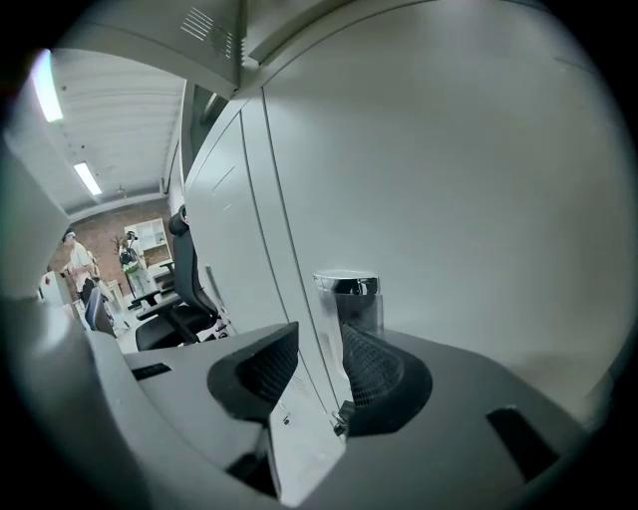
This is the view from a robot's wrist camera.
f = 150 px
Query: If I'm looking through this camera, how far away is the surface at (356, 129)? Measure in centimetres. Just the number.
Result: 5.7
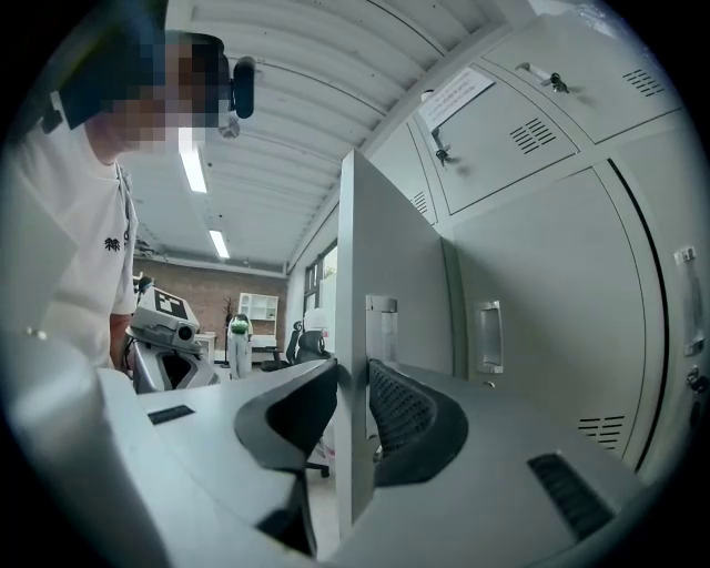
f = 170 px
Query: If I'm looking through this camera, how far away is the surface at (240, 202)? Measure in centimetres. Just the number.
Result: 210.8
